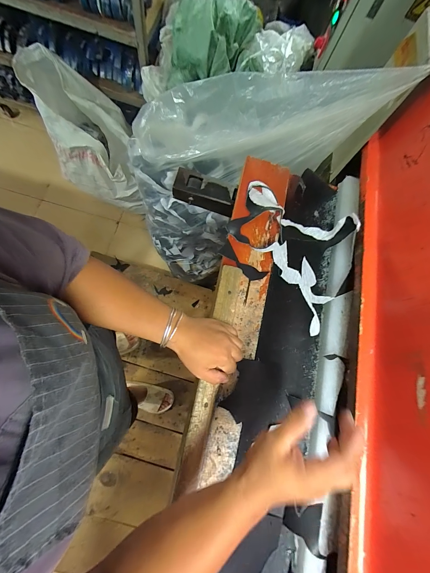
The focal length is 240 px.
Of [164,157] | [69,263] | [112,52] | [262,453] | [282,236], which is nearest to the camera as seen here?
[262,453]

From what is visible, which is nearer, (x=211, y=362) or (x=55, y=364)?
(x=55, y=364)

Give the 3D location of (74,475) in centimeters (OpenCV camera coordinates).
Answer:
(-12.5, 16.8, 21.6)

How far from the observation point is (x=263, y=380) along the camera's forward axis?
1.613ft

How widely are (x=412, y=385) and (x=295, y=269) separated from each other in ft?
0.902

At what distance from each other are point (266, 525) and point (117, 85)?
1.715 meters

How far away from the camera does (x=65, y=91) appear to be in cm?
110.7

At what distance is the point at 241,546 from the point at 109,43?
65.27 inches

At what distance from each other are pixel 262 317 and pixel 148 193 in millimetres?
639

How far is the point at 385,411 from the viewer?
374 millimetres

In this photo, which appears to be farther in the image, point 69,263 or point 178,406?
point 178,406

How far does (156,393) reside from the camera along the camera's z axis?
1.165 m

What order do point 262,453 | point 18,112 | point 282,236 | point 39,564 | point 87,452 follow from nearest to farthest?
point 39,564, point 87,452, point 262,453, point 282,236, point 18,112

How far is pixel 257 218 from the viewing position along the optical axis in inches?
21.18

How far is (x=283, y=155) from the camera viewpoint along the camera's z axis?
58.9cm

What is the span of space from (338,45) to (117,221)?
129.2cm

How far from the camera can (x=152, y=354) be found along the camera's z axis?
126.5 centimetres

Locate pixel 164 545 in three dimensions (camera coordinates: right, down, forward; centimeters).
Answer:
(-5.3, 27.4, 25.8)

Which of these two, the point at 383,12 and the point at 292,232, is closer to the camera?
the point at 292,232

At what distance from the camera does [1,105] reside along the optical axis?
1.337 m

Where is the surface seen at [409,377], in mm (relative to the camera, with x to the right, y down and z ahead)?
(277, 130, 348)

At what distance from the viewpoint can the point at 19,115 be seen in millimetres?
1371

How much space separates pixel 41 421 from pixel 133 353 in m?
1.137
